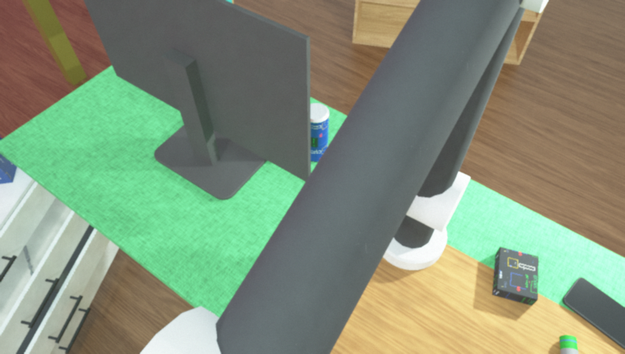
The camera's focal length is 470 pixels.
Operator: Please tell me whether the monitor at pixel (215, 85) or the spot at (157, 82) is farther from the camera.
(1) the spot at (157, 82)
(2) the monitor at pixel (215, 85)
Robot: 1
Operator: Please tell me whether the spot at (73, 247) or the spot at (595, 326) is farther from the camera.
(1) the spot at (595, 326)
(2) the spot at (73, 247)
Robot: 2
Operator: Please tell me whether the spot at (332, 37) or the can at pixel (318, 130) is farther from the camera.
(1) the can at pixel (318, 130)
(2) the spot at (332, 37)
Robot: 2
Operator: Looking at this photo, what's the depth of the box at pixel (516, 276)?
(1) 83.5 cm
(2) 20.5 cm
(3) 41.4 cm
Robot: 1
